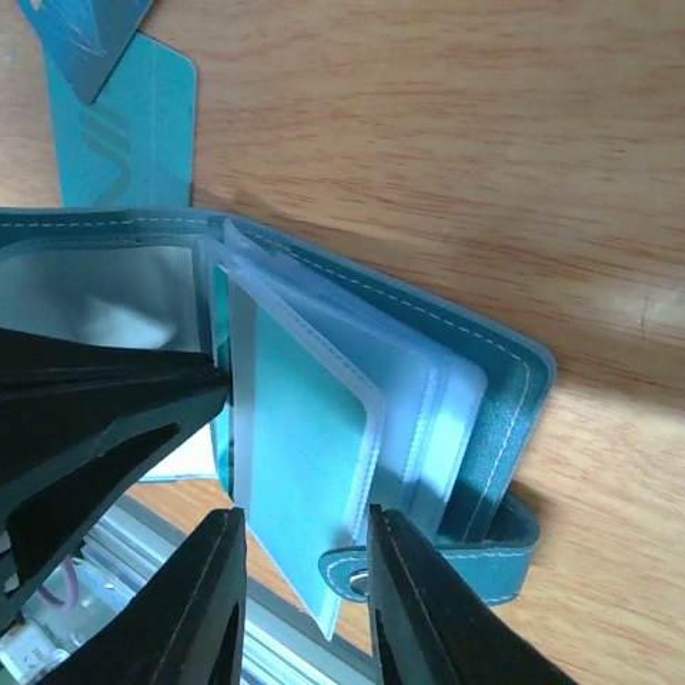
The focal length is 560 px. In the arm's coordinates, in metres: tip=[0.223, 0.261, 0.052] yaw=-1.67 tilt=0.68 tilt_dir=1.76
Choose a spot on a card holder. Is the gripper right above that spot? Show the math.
Card holder: pixel (504, 524)
Going straight down, the gripper lands at: (363, 474)
Gap right in the image ≈ 0.024 m
Gap up in the image ≈ -0.017 m
Image right, in the arm's axes = (cos(yaw), sin(yaw)) = (cos(-1.67), sin(-1.67)) = (-0.099, -0.995)
Image up, in the arm's axes = (-sin(yaw), cos(yaw)) = (0.995, -0.099)
Move = gap right * image right + gap up * image up = 0.024 * (-0.099, -0.995) + (-0.017) * (0.995, -0.099) = (-0.019, -0.022) m
Goal = tip + move = (0.223, 0.261) + (-0.019, -0.022) = (0.204, 0.239) m
Length of the move = sqrt((-0.019)^2 + (-0.022)^2) = 0.029 m
Lined up (within 0.02 m)? 0.029 >= 0.02, so no
